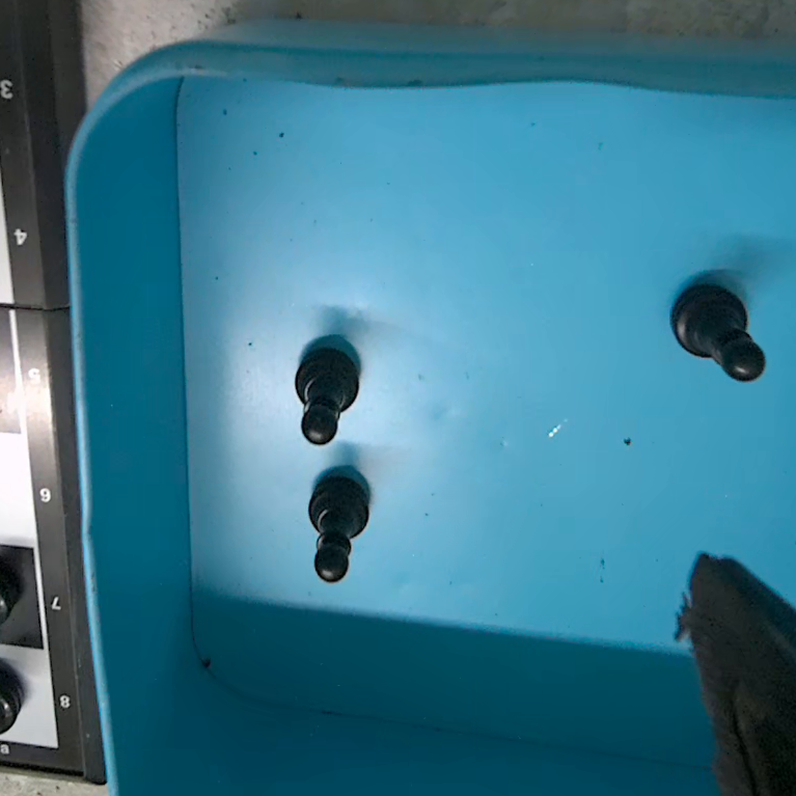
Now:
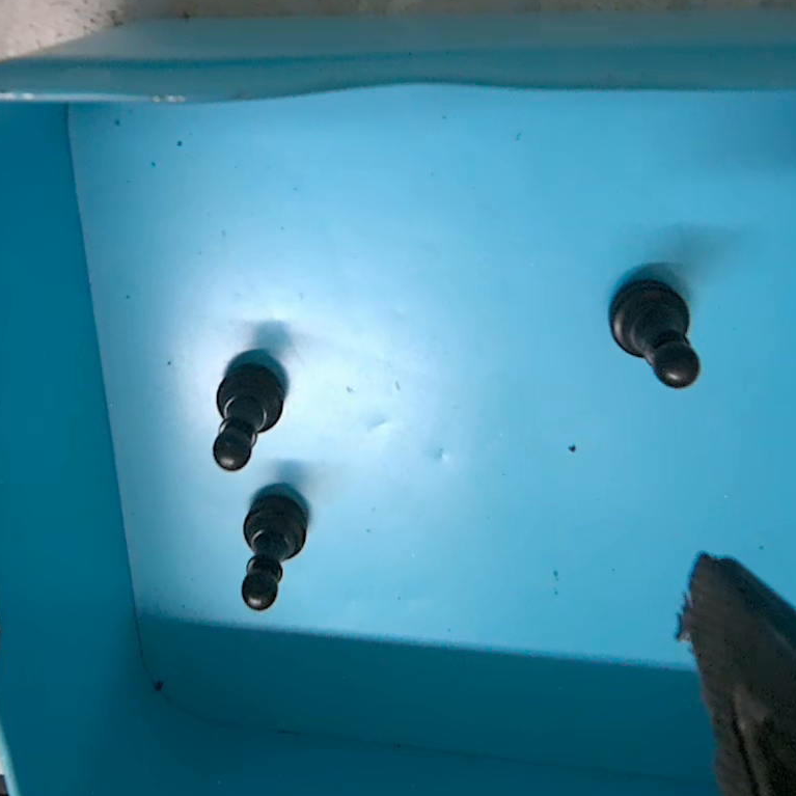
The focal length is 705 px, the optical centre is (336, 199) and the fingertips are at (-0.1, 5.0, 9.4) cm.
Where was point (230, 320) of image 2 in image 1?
[313, 304]
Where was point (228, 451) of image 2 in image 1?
[317, 426]
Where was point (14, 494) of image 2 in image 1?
[124, 456]
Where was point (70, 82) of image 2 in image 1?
[253, 63]
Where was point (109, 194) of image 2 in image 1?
[210, 180]
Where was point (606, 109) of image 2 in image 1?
[682, 124]
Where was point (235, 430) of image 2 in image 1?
[322, 406]
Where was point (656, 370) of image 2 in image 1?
[724, 365]
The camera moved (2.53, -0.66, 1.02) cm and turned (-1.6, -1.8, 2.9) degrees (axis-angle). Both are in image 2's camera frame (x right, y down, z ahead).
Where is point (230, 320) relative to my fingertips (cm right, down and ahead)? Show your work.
Match in image 1: (313, 304)
Lens distortion: small
With the camera's turn undone = (313, 304) rotated by (1.6, 1.8, -2.9) degrees = (340, 284)
Parallax in x = 340 - 230 = 110 px
Pixels from centre = 340 - 336 = 4 px
Depth = (focal length * move right - pixels from centre * move ahead) / parallax = (705 * 2.53 - 4 * 1.02) / 110 = (1783.65 - 4.08) / 110 = 1779.57 / 110 = 16.2 cm
Right of the camera: about -2.4 cm
Down from the camera: about 2.6 cm
Offset = (right, down, depth) - fingertips = (-2.4, 2.6, 16.2) - (-0.1, 5.0, 9.4) = (-2.3, -2.4, 6.8) cm
Between the fingers? no
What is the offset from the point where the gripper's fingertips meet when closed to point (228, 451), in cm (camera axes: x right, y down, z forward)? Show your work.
Match in image 1: (317, 426)
Lens distortion: small
With the camera's turn undone = (317, 426) rotated by (1.6, 1.8, -2.9) degrees = (350, 405)
Parallax in x = 350 - 228 = 122 px
Pixels from centre = 350 - 336 = 14 px
Depth = (focal length * move right - pixels from centre * move ahead) / parallax = (705 * 2.53 - 14 * 1.02) / 122 = (1783.65 - 14.28) / 122 = 1769.37 / 122 = 14.5 cm
Right of the camera: about -2.2 cm
Down from the camera: about 4.9 cm
Offset = (right, down, depth) - fingertips = (-2.2, 4.9, 14.5) - (-0.1, 5.0, 9.4) = (-2.1, -0.1, 5.1) cm
Between the fingers? no
